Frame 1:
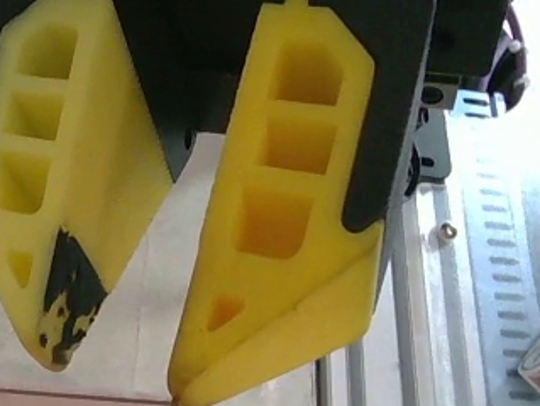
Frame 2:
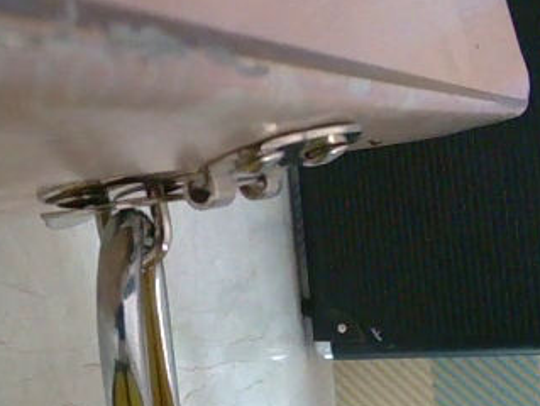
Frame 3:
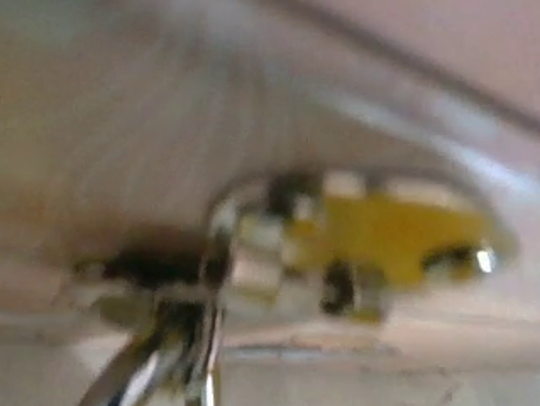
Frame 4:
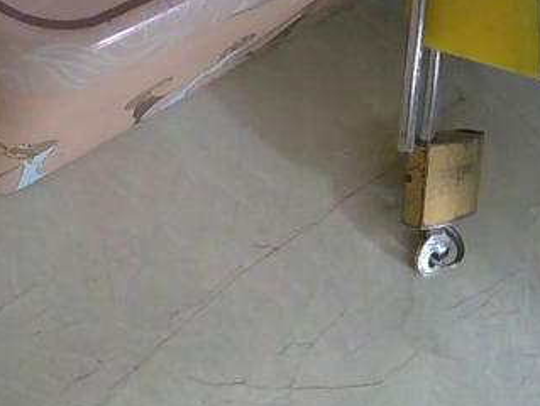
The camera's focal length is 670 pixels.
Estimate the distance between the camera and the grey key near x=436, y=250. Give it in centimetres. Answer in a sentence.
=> That's 22.0cm.
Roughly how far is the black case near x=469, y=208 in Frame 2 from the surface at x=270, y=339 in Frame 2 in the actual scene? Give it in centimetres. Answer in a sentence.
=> I get 15.9cm.
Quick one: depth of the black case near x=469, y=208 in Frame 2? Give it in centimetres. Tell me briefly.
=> Somewhere near 46.1cm.
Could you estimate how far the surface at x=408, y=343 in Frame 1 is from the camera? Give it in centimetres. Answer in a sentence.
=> It's roughly 36.8cm from the lens.
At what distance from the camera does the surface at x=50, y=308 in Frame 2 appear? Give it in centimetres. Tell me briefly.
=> Close to 20.4cm.
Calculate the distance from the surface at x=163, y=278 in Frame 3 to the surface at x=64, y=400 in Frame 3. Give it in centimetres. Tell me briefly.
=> Straight line: 5.4cm.
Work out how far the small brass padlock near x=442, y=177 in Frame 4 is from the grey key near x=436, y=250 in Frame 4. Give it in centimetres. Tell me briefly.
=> Somewhere around 2.6cm.
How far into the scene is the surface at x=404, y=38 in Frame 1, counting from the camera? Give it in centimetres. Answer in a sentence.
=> I'd estimate 10.1cm.
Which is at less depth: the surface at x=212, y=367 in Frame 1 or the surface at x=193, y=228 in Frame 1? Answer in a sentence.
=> The surface at x=212, y=367 in Frame 1 is nearer.
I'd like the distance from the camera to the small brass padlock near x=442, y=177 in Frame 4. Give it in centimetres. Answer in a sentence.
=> The depth is 20.7cm.
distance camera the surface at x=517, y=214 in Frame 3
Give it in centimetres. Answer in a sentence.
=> I'd say 4.4cm.
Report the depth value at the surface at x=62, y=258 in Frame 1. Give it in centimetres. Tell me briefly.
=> About 10.5cm.
